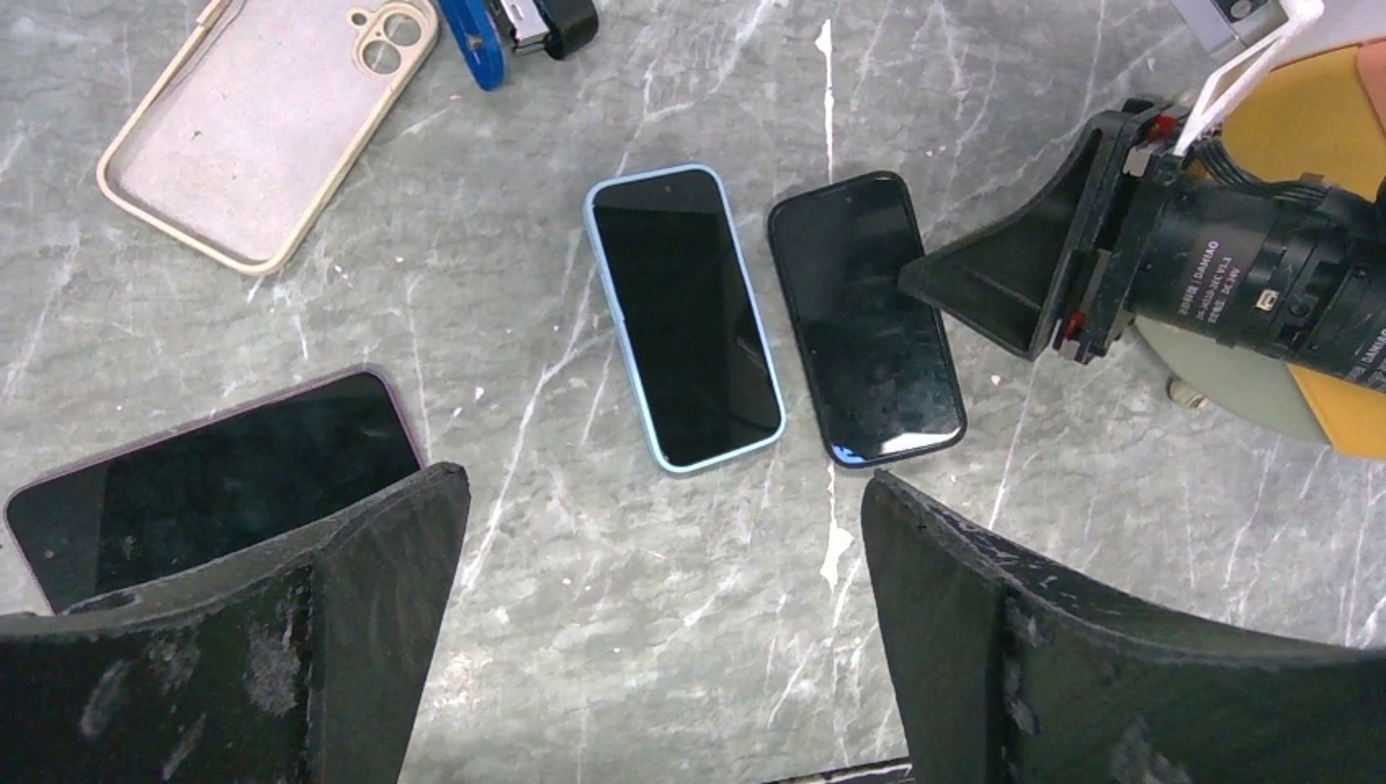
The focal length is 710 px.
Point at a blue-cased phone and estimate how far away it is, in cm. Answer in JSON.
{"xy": [661, 229], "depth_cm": 35.8}
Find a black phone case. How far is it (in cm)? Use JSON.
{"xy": [878, 175], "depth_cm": 40.7}
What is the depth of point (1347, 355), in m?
0.238
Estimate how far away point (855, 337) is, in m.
0.395
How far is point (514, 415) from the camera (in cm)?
34.4
